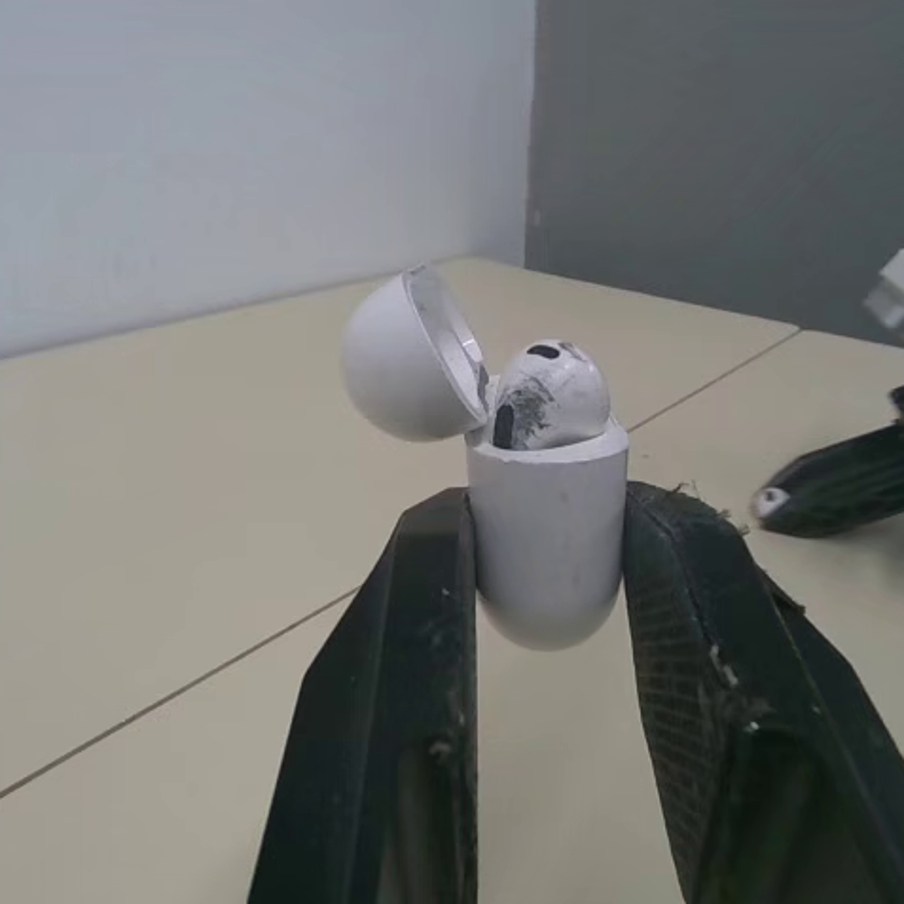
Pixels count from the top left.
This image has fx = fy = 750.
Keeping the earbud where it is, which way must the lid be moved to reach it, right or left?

right

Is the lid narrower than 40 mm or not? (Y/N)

Y

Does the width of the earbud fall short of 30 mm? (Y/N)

Y

